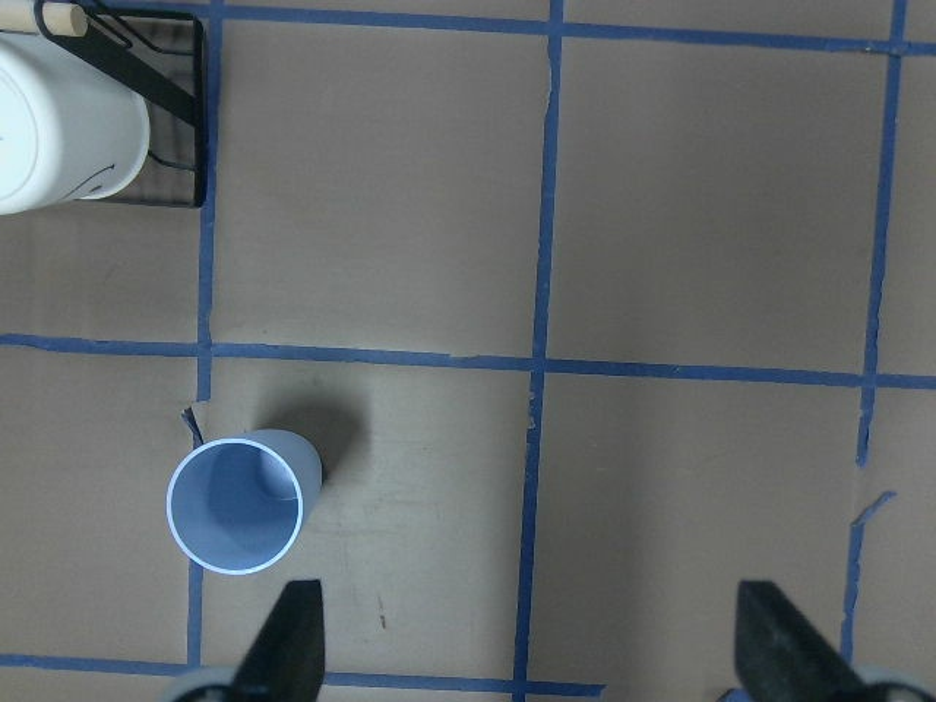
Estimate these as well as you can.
How far across, left or right, is the cup near column 242, row 493 from the jaws?
A: left: 17.2 cm B: right: 17.2 cm
-> A: left: 17.2 cm
What's the approach distance from the fingertips to the cup near column 242, row 493?
A: 17.7 cm B: 30.3 cm
-> B: 30.3 cm
